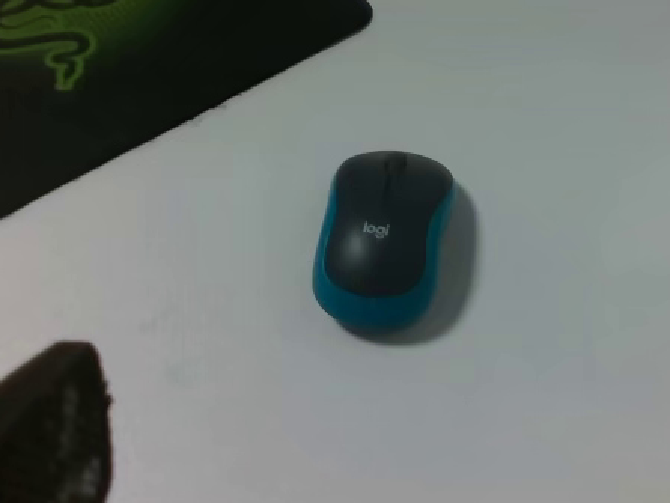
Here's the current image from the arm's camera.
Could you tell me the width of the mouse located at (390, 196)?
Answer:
Something like 52 millimeters.
